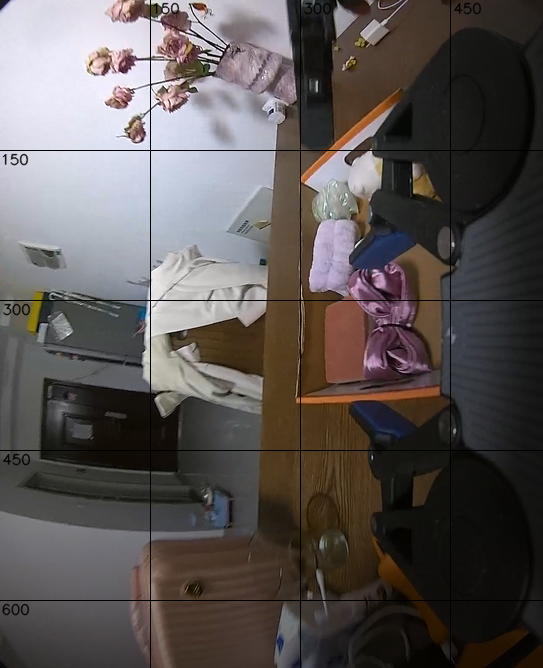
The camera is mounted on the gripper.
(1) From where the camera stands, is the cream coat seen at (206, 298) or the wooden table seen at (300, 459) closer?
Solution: wooden table
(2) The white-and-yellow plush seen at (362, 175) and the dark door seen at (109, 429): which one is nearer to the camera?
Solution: white-and-yellow plush
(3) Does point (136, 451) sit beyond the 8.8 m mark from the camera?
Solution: no
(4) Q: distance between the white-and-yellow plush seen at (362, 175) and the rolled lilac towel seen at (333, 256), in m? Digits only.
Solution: 0.112
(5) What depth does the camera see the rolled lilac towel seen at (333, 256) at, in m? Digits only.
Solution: 0.383
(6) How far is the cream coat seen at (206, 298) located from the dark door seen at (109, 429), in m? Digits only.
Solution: 3.784
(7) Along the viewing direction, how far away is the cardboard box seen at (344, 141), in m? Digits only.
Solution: 0.356
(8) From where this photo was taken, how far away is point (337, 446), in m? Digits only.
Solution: 0.391
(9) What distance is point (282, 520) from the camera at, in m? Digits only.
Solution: 0.468
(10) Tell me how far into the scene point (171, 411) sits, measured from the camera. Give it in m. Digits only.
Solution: 1.047
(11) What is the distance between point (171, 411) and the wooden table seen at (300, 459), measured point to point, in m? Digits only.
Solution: 0.716
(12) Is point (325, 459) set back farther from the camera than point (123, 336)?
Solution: no
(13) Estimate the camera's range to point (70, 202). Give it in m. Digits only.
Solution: 1.262
